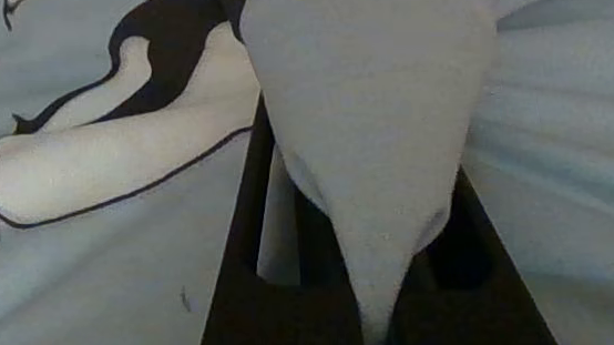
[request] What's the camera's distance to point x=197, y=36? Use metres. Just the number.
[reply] 0.161
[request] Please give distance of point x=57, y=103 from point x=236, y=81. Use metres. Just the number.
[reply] 0.055
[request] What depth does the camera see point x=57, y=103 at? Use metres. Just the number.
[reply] 0.177
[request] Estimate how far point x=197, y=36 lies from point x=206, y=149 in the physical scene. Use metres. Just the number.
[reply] 0.029
